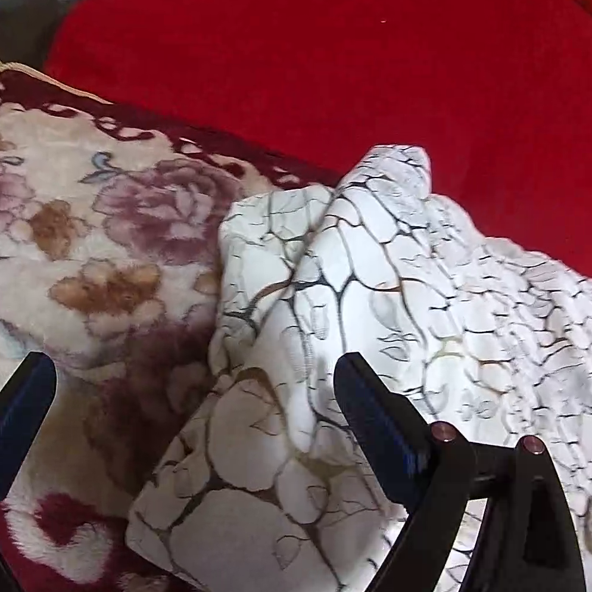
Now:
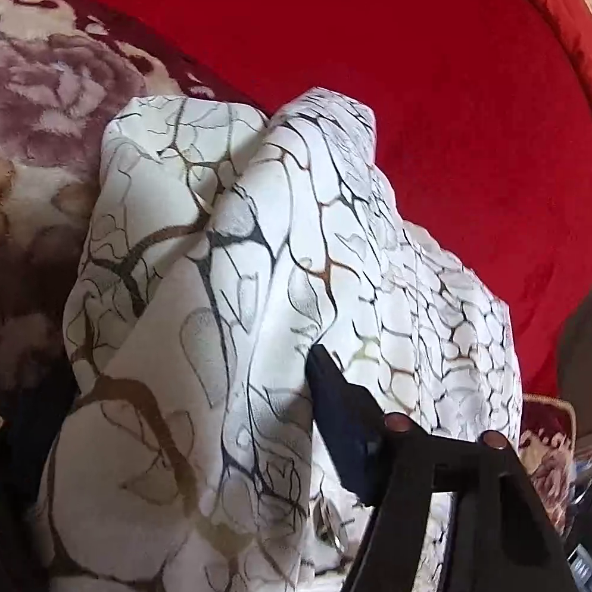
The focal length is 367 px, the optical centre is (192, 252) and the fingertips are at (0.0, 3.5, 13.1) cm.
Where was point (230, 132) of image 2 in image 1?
[307, 210]
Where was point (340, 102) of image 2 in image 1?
[392, 154]
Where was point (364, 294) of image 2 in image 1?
[436, 304]
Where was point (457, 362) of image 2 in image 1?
[555, 346]
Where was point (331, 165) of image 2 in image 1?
[385, 212]
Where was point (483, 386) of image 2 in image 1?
[585, 360]
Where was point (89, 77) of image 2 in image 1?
[197, 190]
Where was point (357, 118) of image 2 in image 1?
[407, 163]
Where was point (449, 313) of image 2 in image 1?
[539, 306]
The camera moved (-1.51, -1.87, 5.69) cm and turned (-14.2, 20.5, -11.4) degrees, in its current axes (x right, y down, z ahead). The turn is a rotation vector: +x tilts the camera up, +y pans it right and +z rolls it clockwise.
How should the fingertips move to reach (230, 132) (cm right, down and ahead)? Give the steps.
In image 1: (307, 210)
Lens distortion: too large to triangulate
Depth ~ 15.3 cm
Right of the camera ~ 1.6 cm
Down from the camera ~ -5.2 cm
From the fingertips = (right, down, depth) - fingertips = (1.6, -5.2, 15.3) - (0.0, 3.5, 13.1) = (1.6, -8.7, 2.2) cm
Would closing now pinch that exact spot? no
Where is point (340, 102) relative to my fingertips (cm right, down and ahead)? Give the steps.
In image 1: (392, 154)
Lens distortion: too large to triangulate
Depth ~ 19.7 cm
Right of the camera ~ 9.1 cm
Down from the camera ~ -9.2 cm
From the fingertips = (right, down, depth) - fingertips = (9.1, -9.2, 19.7) - (0.0, 3.5, 13.1) = (9.1, -12.7, 6.6) cm
Would closing now pinch that exact spot? no
